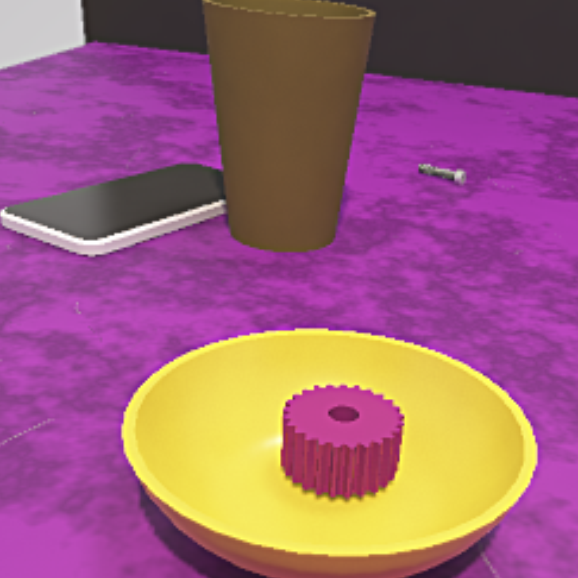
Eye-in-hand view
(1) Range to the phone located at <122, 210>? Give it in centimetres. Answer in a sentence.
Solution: The phone located at <122, 210> has a depth from the camera of 43.6 cm.
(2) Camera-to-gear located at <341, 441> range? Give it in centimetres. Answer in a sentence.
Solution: The camera depth at the gear located at <341, 441> is 21.8 cm.
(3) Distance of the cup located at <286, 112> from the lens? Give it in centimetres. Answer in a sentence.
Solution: The picture puts the cup located at <286, 112> at a depth of 38.3 cm.
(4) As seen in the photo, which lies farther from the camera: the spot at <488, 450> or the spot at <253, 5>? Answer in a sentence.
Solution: Comparing the spot at <253, 5> and the spot at <488, 450>, the more distant object is the spot at <253, 5>.
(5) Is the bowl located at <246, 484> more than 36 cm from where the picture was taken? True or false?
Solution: false
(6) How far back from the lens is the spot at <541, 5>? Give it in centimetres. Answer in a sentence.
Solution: From the viewpoint of this photo, the spot at <541, 5> is 86.4 cm away.
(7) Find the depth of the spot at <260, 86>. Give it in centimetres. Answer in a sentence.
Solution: The spot at <260, 86> sits 38.0 cm from the camera.
